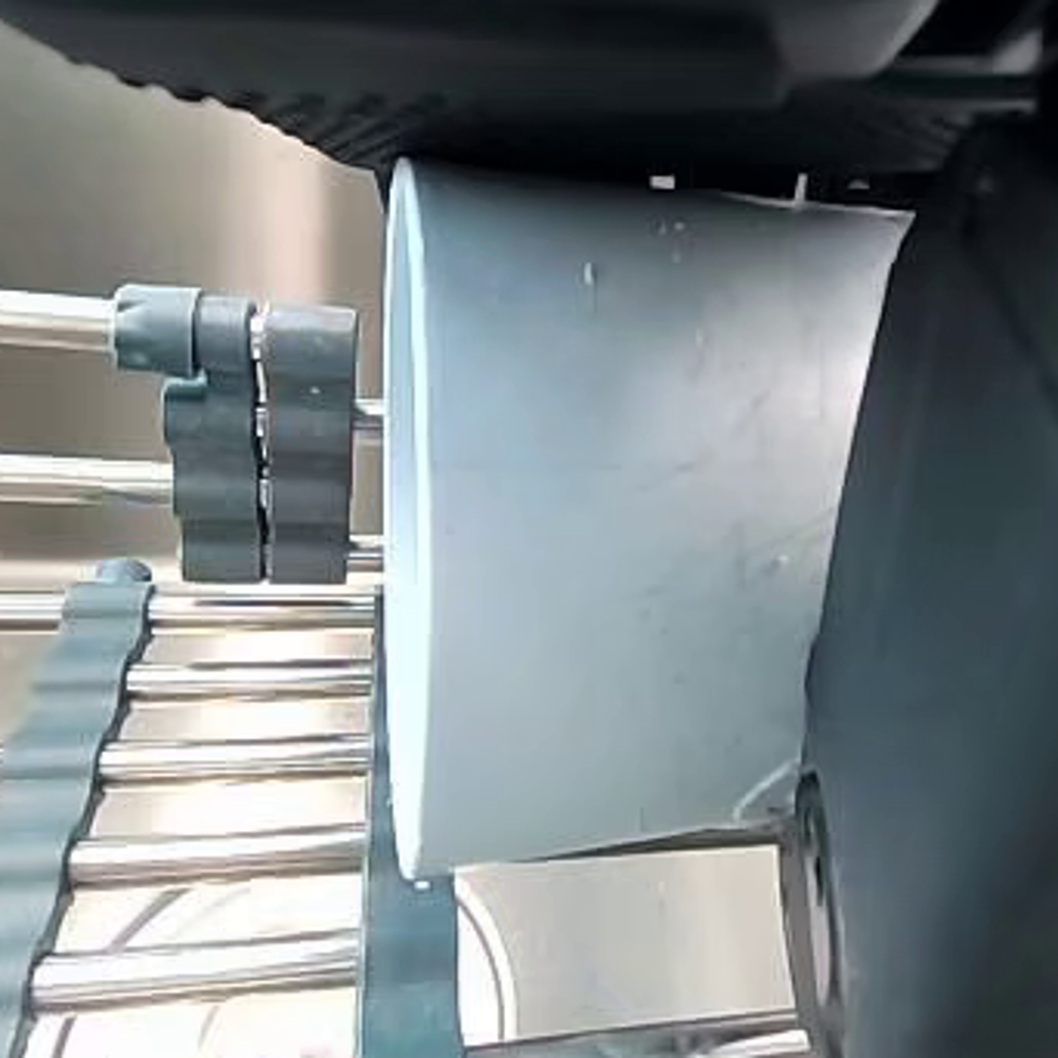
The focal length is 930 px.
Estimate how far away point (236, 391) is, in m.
0.132
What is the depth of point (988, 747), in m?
0.056
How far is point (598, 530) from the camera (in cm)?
7.4
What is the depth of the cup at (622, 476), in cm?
8.1
